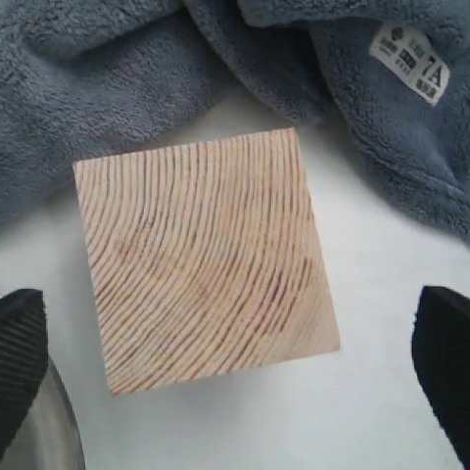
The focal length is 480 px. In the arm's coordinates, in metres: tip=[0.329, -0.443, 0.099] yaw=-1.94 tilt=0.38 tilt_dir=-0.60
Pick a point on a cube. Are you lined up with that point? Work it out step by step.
Cube: pixel (205, 258)
Where the gripper would land: (221, 310)
Error right in the image ≈ -0.004 m
Error up in the image ≈ 0.017 m
Image right, in the arm's axes = (cos(yaw), sin(yaw)) = (cos(-1.94), sin(-1.94)) = (-0.361, -0.933)
Image up, in the arm's axes = (-sin(yaw), cos(yaw)) = (0.933, -0.361)
Move = error right · image right + error up · image up = -0.004 · (-0.361, -0.933) + 0.017 · (0.933, -0.361) = (0.017, -0.002) m
New position = tip + move = (0.329, -0.443) + (0.017, -0.002) = (0.346, -0.445) m
Distance to move = √(0.017² + (-0.002)²) = 0.017 m
Lined up (within 0.02 m)? 0.017 < 0.02, so yes
